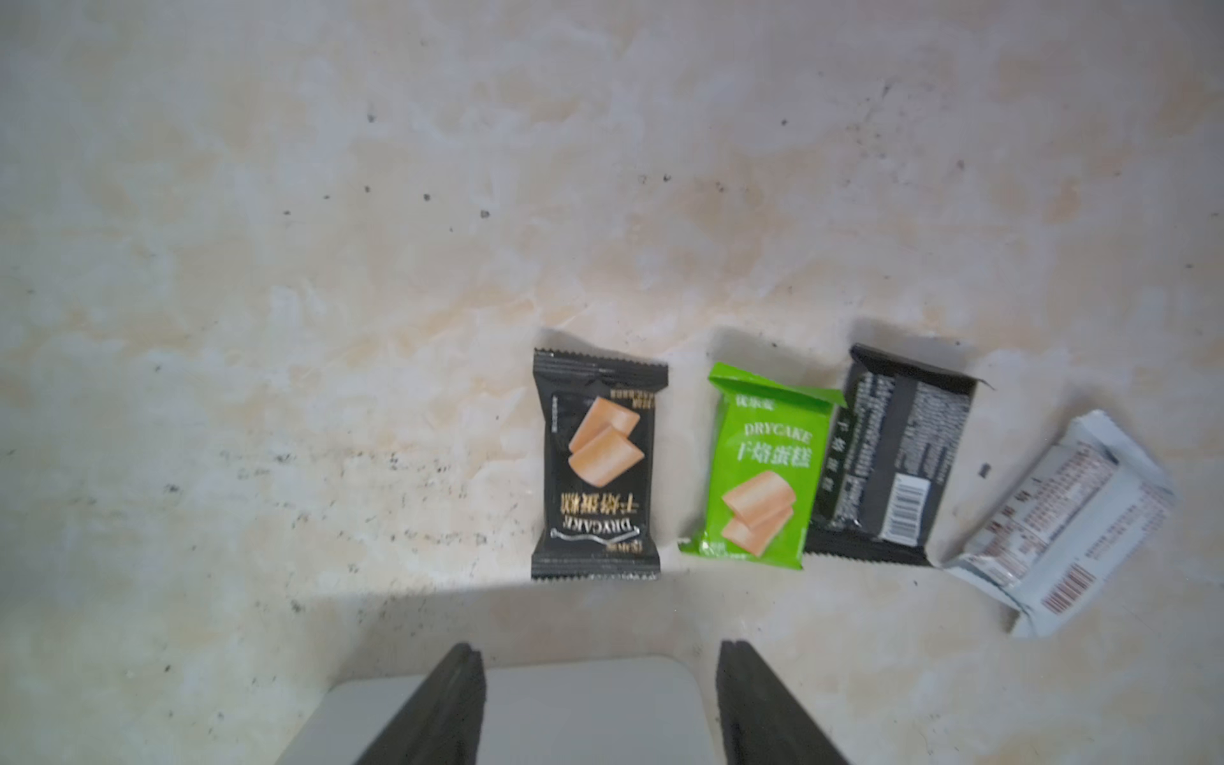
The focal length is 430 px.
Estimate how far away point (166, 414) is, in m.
0.182
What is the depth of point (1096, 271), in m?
0.169
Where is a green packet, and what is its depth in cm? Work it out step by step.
Location: (771, 426)
Endpoints: (738, 558), (778, 383)
Size in the image = √((778 − 738)² + (558 − 383)²) = 180 px
True size ≈ 6.8 cm
Distance from the camera = focal length × true size ÷ size in the image = 430 × 6.8 ÷ 180 = 16.2 cm
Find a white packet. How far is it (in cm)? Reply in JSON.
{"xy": [1094, 498], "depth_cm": 17.1}
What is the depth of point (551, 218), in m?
0.168
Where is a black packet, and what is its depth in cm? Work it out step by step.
Location: (597, 540)
Endpoints: (598, 577), (600, 357)
Size in the image = √((600 − 598)² + (577 − 357)²) = 220 px
True size ≈ 8.5 cm
Distance from the camera = focal length × true size ÷ size in the image = 430 × 8.5 ÷ 220 = 16.6 cm
